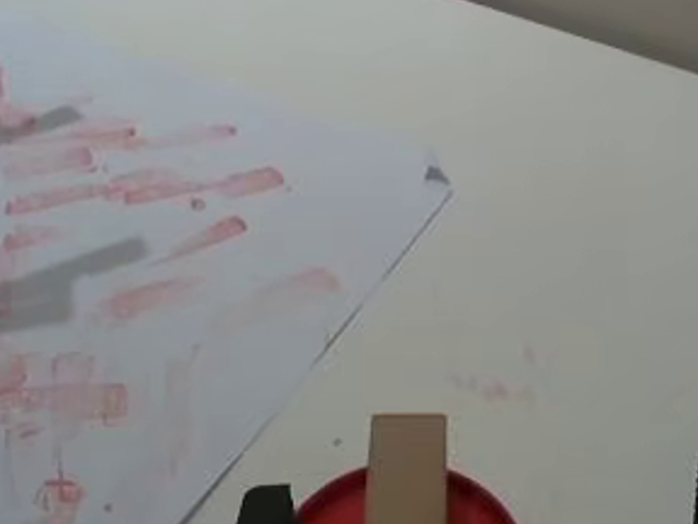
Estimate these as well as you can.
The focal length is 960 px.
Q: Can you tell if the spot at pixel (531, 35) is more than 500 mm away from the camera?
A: No.
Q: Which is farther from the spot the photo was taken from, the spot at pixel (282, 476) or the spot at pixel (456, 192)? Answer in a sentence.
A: Of the spot at pixel (282, 476) and the spot at pixel (456, 192), the one farther from the camera is the spot at pixel (456, 192).
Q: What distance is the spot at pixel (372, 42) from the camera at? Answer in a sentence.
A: From the lens, the spot at pixel (372, 42) is about 406 mm away.
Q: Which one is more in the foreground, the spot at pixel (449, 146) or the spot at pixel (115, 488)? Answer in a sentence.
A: Looking at the spot at pixel (449, 146) and the spot at pixel (115, 488), the camera sits closer to the spot at pixel (115, 488).
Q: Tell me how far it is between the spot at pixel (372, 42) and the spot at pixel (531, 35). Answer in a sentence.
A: The spot at pixel (372, 42) and the spot at pixel (531, 35) sit about 68 mm from each other.
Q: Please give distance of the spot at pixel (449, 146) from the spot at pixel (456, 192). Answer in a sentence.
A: The straight-line distance between the spot at pixel (449, 146) and the spot at pixel (456, 192) is 25 mm.
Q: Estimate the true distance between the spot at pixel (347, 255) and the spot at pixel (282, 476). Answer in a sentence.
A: distance from the spot at pixel (347, 255) to the spot at pixel (282, 476) is roughly 85 mm
